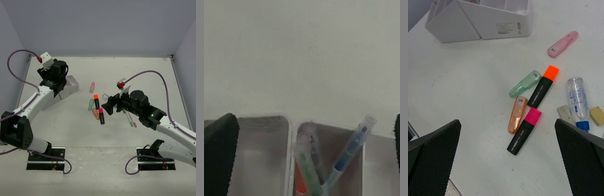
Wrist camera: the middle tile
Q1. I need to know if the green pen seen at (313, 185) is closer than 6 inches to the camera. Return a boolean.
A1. false

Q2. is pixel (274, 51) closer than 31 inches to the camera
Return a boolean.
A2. true

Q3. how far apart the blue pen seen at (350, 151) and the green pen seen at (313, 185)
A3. 1.3 inches

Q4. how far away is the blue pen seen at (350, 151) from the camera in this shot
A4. 9.7 inches

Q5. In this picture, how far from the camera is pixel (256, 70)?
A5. 15.1 inches

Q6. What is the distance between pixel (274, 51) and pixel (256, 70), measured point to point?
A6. 1.1 inches

